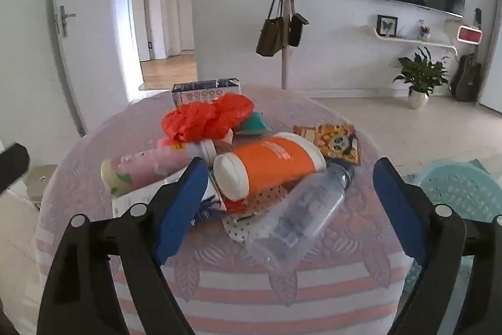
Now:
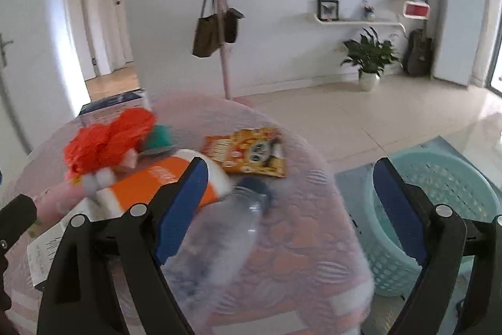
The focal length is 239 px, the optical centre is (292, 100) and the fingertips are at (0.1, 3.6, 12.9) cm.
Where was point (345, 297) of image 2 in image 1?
[398, 256]
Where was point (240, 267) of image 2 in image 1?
[325, 226]
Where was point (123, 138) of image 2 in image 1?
[228, 117]
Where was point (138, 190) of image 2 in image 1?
[257, 156]
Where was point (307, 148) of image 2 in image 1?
[374, 145]
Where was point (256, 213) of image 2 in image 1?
[342, 185]
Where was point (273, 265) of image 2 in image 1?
[348, 226]
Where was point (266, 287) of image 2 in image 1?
[343, 242]
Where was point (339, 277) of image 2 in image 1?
[394, 241]
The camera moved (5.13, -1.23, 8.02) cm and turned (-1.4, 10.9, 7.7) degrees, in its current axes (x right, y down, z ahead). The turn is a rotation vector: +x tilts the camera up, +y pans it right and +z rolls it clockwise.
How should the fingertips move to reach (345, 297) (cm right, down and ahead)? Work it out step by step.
Match in image 1: (398, 256)
Lens distortion: too large to triangulate
Estimated depth ≈ 13.9 cm
Right of the camera ≈ 4.2 cm
Down from the camera ≈ 15.8 cm
Offset = (right, down, depth) - fingertips = (4.2, 15.8, 13.9) - (0.1, 3.6, 12.9) = (4.1, 12.2, 1.0) cm
Would the fingertips close on that exact spot? no
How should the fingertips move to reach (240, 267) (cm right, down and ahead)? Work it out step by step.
Match in image 1: (325, 226)
Lens distortion: too large to triangulate
Estimated depth ≈ 16.3 cm
Right of the camera ≈ -4.4 cm
Down from the camera ≈ 14.2 cm
Offset = (right, down, depth) - fingertips = (-4.4, 14.2, 16.3) - (0.1, 3.6, 12.9) = (-4.5, 10.6, 3.4) cm
Would the fingertips close on that exact spot? no
